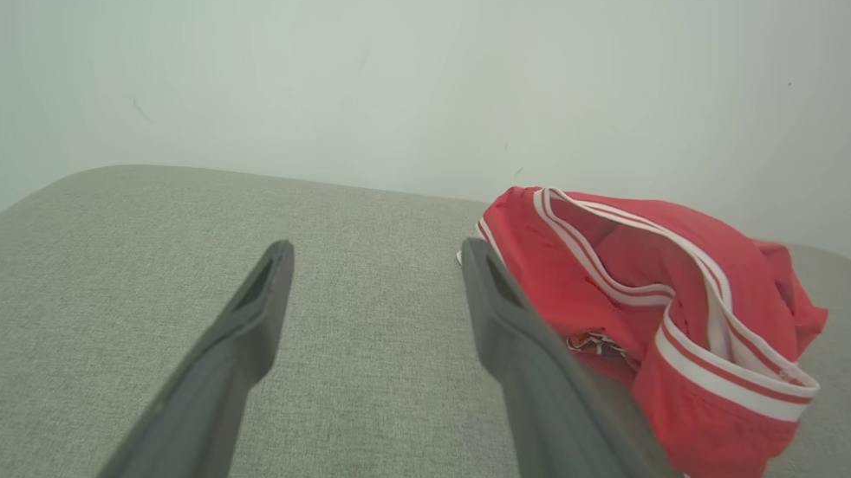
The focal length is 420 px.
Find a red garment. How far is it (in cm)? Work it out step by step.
Position in the image: (673, 297)
Edges: (597, 368), (745, 237)
Apparent span = √((745 − 597)² + (368 − 237)²) = 198 px
Physical span ≈ 11.4 cm
Distance from the camera = focal length × physical span / apparent span = 420 × 11.4 / 198 = 24.2 cm
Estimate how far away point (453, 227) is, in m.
0.42
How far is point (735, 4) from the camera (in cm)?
57.0
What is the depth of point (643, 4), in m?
0.57
